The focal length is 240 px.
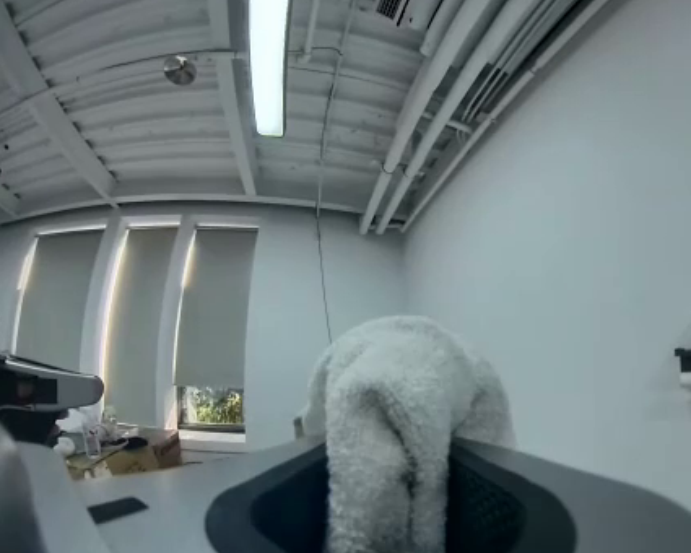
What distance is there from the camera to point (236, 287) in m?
2.361

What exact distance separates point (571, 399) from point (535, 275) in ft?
1.870

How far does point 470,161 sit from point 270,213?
1.945 meters

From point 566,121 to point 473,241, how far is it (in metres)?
0.845

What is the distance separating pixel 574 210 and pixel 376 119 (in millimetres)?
1550

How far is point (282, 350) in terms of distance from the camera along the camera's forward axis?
7.071 feet

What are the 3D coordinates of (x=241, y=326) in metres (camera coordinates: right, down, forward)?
(-0.987, 0.440, 2.244)

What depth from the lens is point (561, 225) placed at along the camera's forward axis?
0.797 metres

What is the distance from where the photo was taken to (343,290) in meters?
2.408

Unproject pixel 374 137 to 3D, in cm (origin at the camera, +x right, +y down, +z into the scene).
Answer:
(20.5, -114.8, 192.3)

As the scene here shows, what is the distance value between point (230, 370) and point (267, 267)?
1018 millimetres

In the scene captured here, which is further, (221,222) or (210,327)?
(221,222)

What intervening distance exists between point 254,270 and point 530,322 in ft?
7.446

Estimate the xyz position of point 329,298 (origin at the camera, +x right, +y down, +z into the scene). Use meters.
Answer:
(-0.158, 0.208, 2.364)

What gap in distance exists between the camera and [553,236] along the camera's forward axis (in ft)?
2.741

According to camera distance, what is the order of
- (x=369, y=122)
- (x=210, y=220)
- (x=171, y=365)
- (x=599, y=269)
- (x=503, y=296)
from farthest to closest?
(x=210, y=220) > (x=171, y=365) > (x=369, y=122) > (x=503, y=296) > (x=599, y=269)

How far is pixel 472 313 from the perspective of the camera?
135.3 cm

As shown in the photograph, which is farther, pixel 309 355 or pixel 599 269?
pixel 309 355

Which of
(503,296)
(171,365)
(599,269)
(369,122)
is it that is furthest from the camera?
(171,365)

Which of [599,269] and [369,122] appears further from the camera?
[369,122]

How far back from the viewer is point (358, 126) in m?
1.845

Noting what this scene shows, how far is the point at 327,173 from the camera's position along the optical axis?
7.616 feet

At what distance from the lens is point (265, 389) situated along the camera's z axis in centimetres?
201.9
